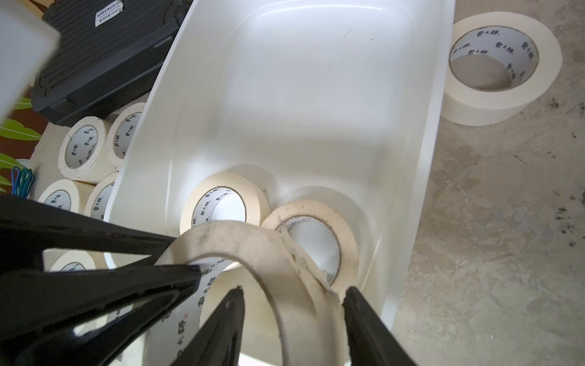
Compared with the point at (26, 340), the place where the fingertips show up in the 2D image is higher.
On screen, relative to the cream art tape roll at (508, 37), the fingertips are lower.
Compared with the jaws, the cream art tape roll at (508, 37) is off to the right.
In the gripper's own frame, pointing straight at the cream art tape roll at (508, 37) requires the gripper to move up.
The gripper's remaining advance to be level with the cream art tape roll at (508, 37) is 8.6 in.
